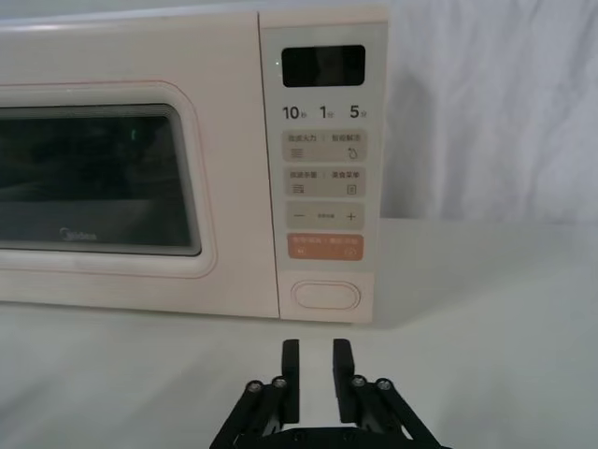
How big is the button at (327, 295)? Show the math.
Physical size ~ 5.7 cm
Edge pixels: (291, 295), (360, 295)
Size in pixels = 360 - 291 = 69 px
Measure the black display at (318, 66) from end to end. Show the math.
Physical size ~ 5.2 cm
Edge pixels: (282, 67), (365, 65)
Size in pixels = sqrt((365 - 282)**2 + (67 - 65)**2) = 83 px
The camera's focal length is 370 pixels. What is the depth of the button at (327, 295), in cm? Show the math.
Distance from the camera = focal length * physical size / size in pixels = 370 * 5.7 / 69 = 30.6 cm
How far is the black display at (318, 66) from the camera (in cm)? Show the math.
Distance from the camera = focal length * physical size / size in pixels = 370 * 5.2 / 83 = 23.2 cm
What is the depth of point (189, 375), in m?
0.288
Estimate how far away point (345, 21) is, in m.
0.220
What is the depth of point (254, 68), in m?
0.238
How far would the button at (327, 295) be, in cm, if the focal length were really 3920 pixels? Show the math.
Distance from the camera = focal length * physical size / size in pixels = 3920 * 5.7 / 69 = 323.8 cm
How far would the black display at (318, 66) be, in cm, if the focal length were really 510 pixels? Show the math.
Distance from the camera = focal length * physical size / size in pixels = 510 * 5.2 / 83 = 32.0 cm
